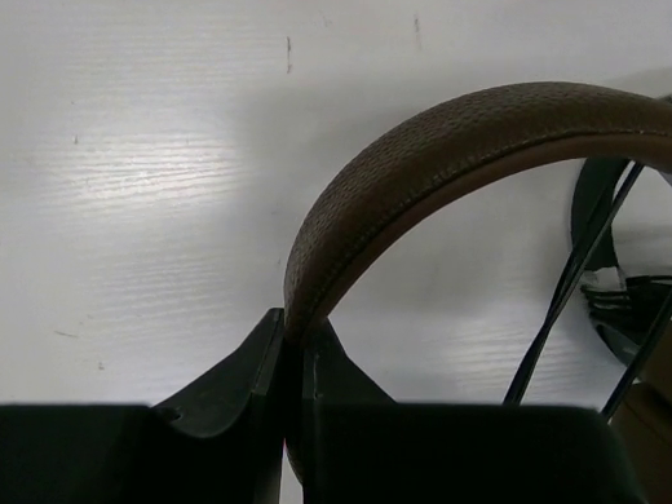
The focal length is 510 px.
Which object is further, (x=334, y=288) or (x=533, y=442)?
(x=334, y=288)

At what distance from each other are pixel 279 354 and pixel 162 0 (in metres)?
0.20

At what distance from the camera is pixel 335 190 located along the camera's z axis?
0.12 metres

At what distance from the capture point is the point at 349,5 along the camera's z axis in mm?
245

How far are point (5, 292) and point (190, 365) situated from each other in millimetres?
98

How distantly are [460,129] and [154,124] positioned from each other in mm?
180

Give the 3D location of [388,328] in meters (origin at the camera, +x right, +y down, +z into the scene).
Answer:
(0.029, 0.042, 0.279)

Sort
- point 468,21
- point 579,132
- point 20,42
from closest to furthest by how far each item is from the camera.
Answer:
point 579,132 < point 20,42 < point 468,21

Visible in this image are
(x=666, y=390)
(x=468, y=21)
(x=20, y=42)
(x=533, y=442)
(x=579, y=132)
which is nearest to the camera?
(x=533, y=442)

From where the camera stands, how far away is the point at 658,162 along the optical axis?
4.32 inches

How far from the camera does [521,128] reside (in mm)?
104

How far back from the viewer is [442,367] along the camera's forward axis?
11.37 inches

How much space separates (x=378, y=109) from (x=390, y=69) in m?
0.02

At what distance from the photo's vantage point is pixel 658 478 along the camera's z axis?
0.598ft

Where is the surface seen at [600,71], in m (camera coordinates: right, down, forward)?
(0.137, -0.094, 0.270)

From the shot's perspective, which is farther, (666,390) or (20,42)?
(20,42)

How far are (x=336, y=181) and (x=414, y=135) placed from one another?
0.02m

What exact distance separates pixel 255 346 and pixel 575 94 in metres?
0.09

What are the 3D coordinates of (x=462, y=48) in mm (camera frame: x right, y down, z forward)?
(62, -101, 257)

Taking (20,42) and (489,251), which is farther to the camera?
(489,251)

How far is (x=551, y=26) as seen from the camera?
10.29 inches

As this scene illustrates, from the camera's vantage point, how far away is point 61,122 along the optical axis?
0.23 meters

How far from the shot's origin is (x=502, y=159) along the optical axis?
4.04 inches
